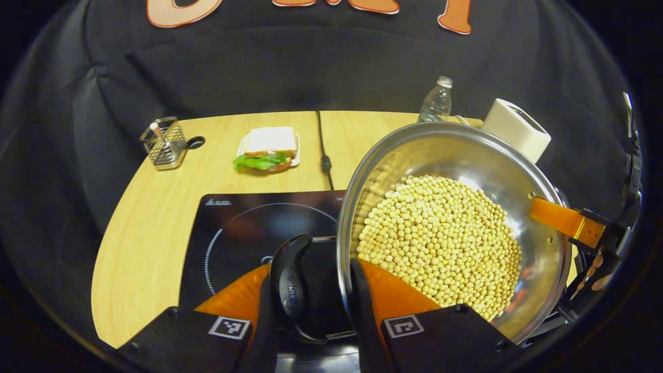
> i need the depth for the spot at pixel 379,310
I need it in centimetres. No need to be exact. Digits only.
8
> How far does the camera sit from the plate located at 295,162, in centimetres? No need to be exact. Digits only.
44
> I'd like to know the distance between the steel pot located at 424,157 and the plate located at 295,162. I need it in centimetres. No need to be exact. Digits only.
28
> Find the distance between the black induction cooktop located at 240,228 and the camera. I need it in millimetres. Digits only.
274
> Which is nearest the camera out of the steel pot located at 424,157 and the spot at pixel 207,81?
steel pot located at 424,157
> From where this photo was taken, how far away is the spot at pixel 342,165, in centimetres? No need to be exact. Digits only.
47
